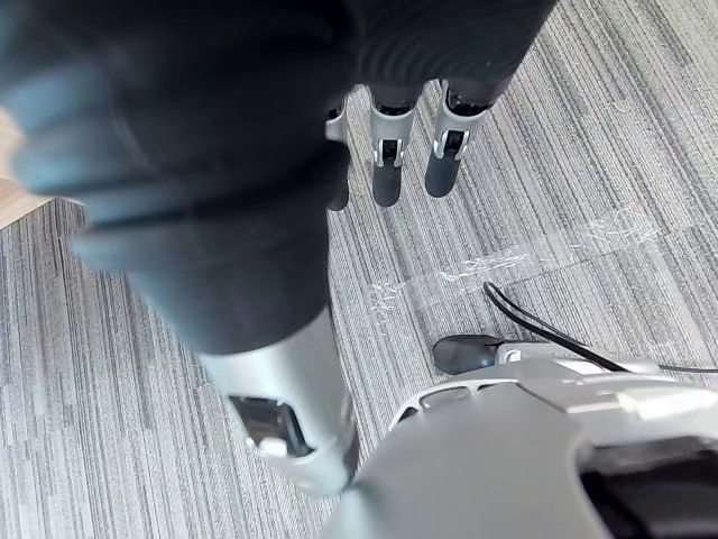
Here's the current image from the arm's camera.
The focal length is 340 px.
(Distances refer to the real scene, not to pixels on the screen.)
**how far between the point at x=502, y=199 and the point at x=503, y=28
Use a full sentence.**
Measured point to point, the point at x=502, y=199 and the point at x=503, y=28 are 22.7 inches apart.

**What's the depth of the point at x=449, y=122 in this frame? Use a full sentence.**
From the lens, the point at x=449, y=122 is about 5.7 inches away.

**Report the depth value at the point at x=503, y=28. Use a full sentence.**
The estimated depth of the point at x=503, y=28 from the camera is 2.7 inches.

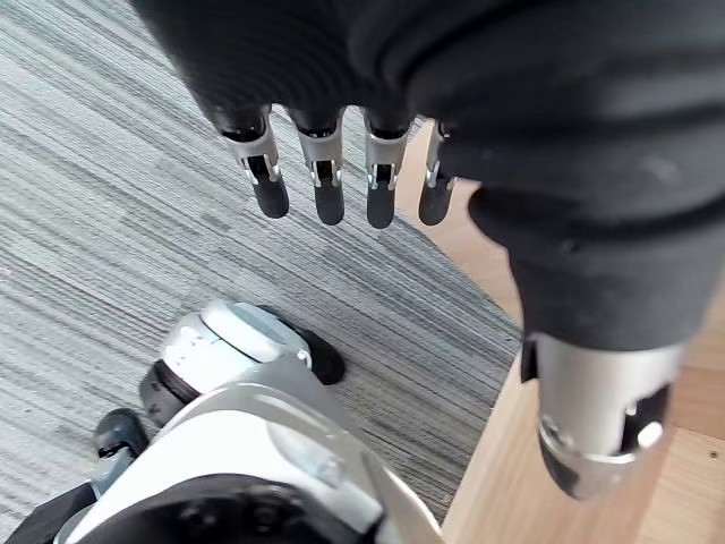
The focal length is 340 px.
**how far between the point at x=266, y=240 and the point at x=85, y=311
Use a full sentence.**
Measured point to point, the point at x=266, y=240 and the point at x=85, y=311 are 11.5 inches apart.

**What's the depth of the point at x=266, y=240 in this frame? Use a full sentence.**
From the lens, the point at x=266, y=240 is about 23.9 inches away.

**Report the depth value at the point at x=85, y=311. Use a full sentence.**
The estimated depth of the point at x=85, y=311 from the camera is 20.9 inches.

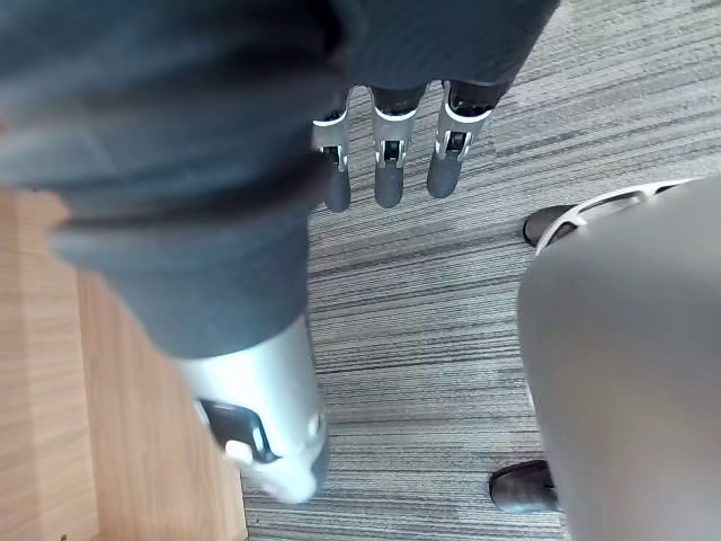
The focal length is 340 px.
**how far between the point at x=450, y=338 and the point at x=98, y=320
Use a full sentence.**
Measured point to point, the point at x=450, y=338 and the point at x=98, y=320 are 31.6 inches apart.

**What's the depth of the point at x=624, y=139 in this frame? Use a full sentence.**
From the lens, the point at x=624, y=139 is about 20.3 inches away.

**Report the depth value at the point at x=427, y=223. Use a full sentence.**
The estimated depth of the point at x=427, y=223 from the camera is 24.4 inches.

